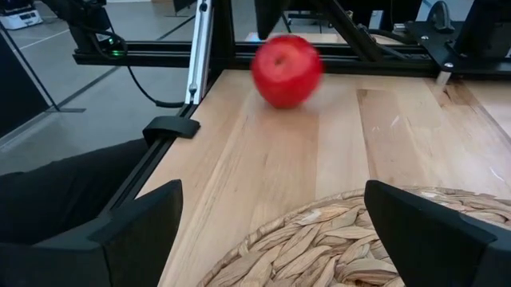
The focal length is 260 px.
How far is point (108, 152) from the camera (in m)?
0.51
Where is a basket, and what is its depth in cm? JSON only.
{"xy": [316, 248], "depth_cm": 16.6}
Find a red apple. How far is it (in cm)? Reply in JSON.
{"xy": [286, 67], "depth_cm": 27.4}
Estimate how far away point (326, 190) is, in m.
0.21
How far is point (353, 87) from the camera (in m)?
0.34
